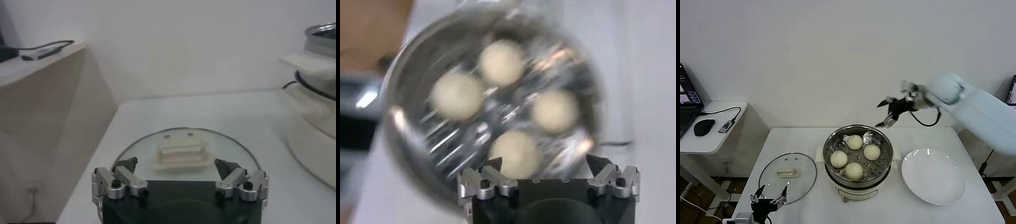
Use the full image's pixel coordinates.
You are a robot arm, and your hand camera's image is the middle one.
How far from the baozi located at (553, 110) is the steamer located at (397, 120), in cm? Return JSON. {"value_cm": 21.9}
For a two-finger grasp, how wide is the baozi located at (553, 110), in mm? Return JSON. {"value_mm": 70}
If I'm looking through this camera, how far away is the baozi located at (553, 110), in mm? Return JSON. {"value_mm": 322}
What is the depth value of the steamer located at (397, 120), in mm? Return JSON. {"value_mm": 273}
